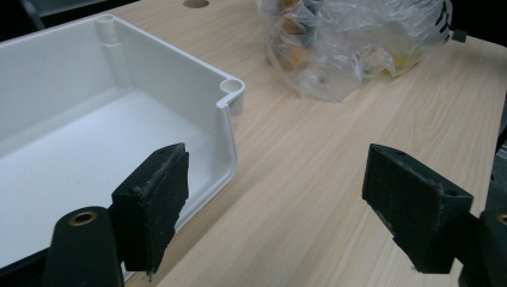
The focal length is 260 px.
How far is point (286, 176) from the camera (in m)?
0.243
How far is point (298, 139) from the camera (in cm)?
27.4
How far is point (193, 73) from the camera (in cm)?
22.8
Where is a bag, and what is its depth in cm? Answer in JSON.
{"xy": [338, 41], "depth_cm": 29.6}
